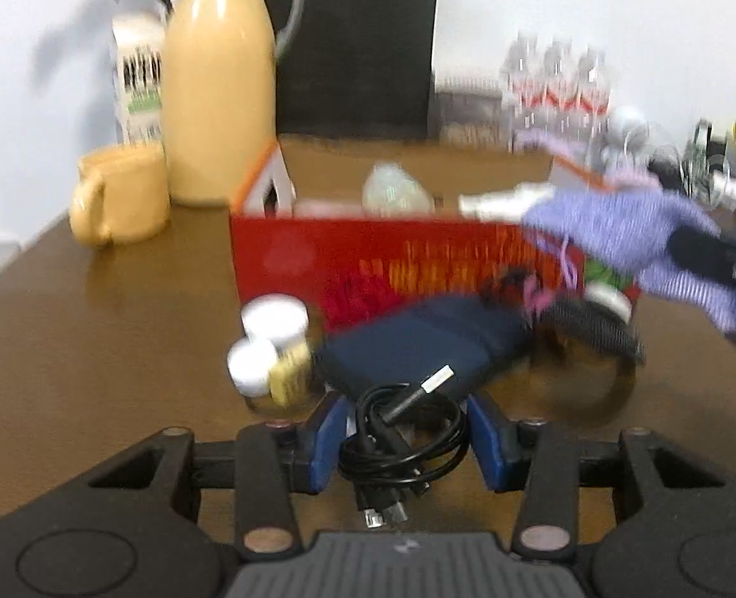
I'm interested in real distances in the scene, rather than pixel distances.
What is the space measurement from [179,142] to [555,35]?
0.607 meters

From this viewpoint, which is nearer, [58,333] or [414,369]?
[414,369]

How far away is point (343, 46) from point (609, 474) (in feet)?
2.041

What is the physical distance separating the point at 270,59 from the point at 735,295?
0.501 meters

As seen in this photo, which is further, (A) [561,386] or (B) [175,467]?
(A) [561,386]

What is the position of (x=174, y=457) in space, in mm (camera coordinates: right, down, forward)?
(-40, 32, 87)

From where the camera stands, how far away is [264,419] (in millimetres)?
242

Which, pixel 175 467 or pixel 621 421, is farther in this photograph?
pixel 621 421

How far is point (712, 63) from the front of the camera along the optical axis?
65.0cm

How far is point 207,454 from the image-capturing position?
0.098 m

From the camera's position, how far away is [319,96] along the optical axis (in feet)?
1.995

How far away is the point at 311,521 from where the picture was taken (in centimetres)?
18.9

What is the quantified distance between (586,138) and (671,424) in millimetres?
611

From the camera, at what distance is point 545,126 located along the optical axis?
2.255 ft

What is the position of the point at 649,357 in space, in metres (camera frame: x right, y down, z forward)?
(0.200, 0.044, 0.293)

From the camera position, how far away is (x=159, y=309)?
331 mm

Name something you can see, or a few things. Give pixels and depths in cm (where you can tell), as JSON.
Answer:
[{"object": "dark blue pouch", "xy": [424, 347], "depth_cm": 23.8}, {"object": "table", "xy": [95, 344], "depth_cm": 28.9}, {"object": "coiled black cable", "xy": [402, 436]}, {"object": "purple knitted bag", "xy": [633, 233], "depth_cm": 17.6}, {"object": "milk carton", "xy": [138, 75], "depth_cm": 51.6}, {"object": "red box", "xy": [386, 255], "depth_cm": 32.1}]

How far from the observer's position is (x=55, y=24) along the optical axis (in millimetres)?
600
